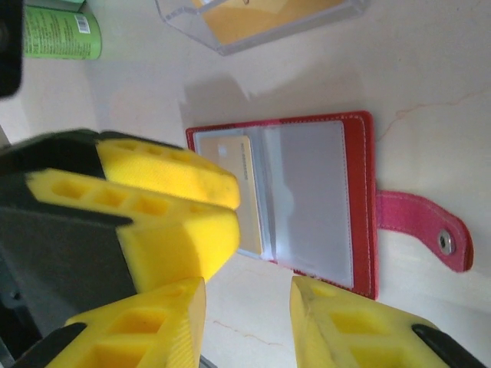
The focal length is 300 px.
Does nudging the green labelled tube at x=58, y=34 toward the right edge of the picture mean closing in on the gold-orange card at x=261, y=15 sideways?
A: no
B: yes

B

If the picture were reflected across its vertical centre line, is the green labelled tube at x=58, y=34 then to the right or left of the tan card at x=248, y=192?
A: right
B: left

A

